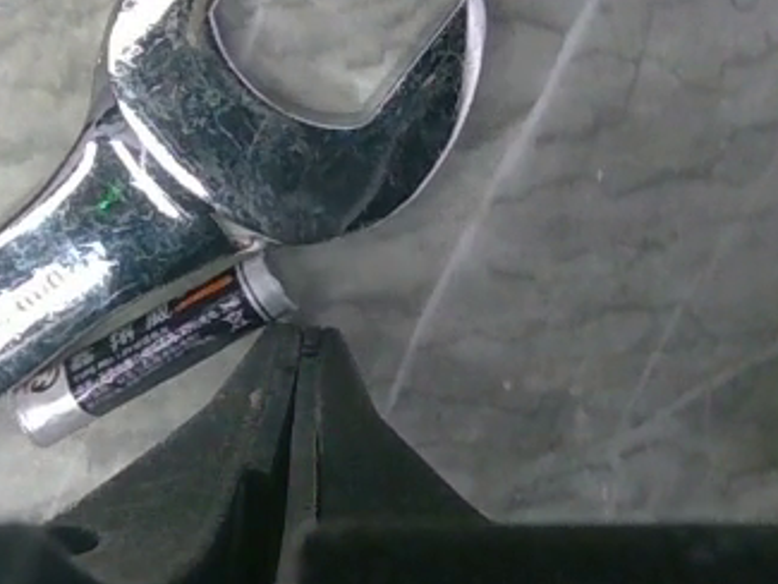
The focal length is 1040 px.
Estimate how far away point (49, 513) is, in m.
0.16
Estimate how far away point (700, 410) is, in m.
0.16
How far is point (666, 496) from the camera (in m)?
0.16
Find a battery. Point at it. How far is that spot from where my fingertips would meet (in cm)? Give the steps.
Where the fingertips would meet: pixel (299, 348), depth ≈ 14.9 cm
Battery: pixel (175, 336), depth ≈ 14.4 cm
Forward = object depth − fingertip depth = 14.4 − 14.9 = -0.5 cm
Right of the fingertips ≈ -1.7 cm
Down from the fingertips ≈ -0.2 cm
Straight-line distance = √(forward² + right² + down²) = √((-0.5)² + (-1.7)² + (-0.2)²) = 1.8 cm
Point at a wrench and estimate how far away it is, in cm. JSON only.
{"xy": [204, 175], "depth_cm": 13.9}
